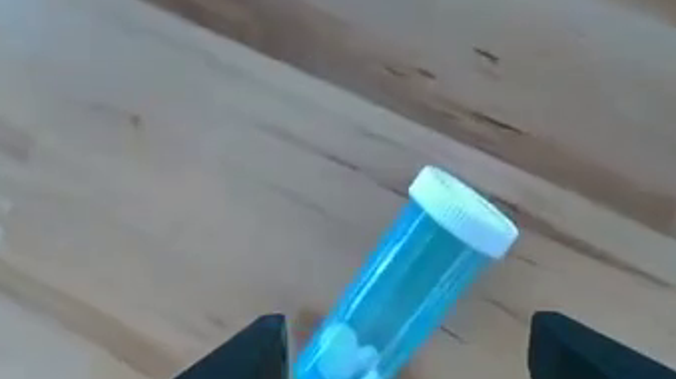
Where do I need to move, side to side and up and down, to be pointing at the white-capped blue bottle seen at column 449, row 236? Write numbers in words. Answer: Right: one centimetre, up: zero centimetres.
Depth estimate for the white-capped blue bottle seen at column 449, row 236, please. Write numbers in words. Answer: Fifteen centimetres.
